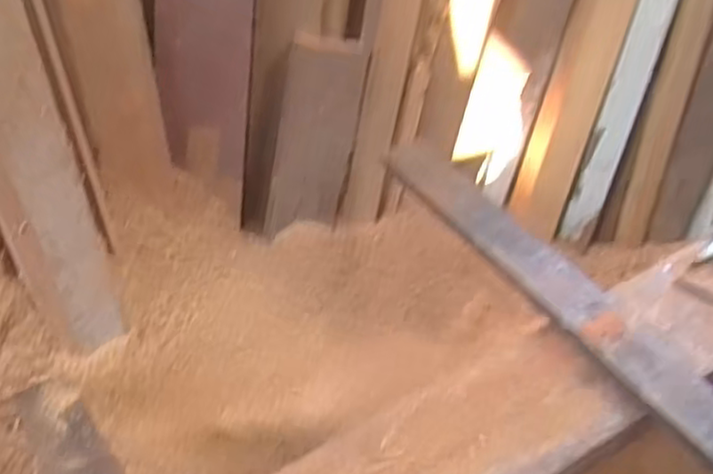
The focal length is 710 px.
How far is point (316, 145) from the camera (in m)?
1.32
